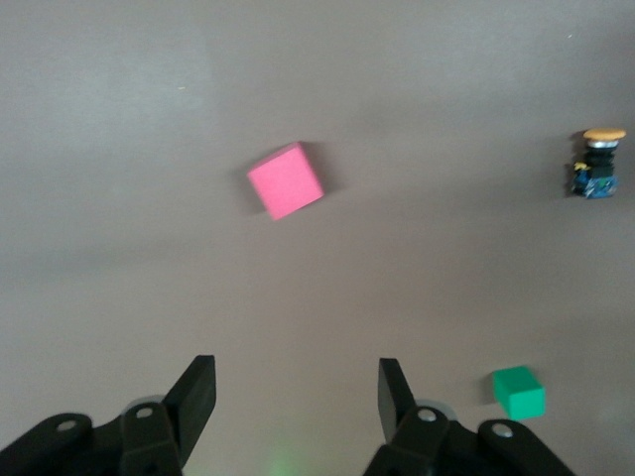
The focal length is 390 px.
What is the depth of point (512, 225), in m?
0.498
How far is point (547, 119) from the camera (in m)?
0.453
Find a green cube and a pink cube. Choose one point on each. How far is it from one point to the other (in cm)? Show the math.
Green cube: pixel (519, 392), depth: about 53.4 cm
Pink cube: pixel (283, 178), depth: about 40.5 cm
Gap across the image: about 42.1 cm
Depth gap = 53.4 - 40.5 = 12.9 cm
Distance = sqrt(gap across the image^2 + depth gap^2) = sqrt(42.1^2 + 12.9^2) = 44.0 cm
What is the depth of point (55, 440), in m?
0.096
